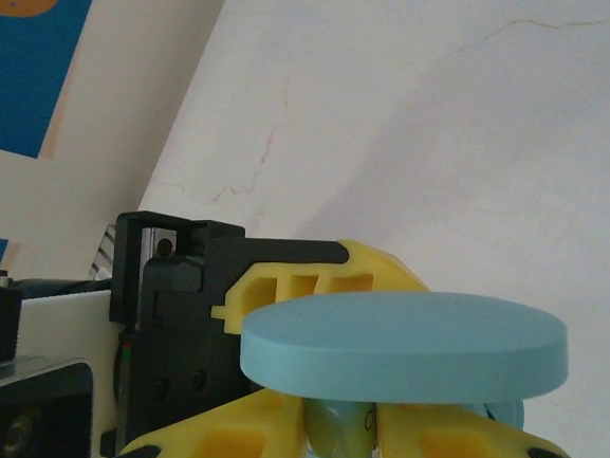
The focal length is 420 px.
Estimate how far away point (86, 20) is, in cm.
51.6
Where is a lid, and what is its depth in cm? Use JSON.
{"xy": [402, 344], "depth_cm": 6.2}
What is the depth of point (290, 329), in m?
0.072
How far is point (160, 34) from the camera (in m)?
0.589
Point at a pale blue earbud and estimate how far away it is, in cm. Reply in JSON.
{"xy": [340, 432], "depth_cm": 7.9}
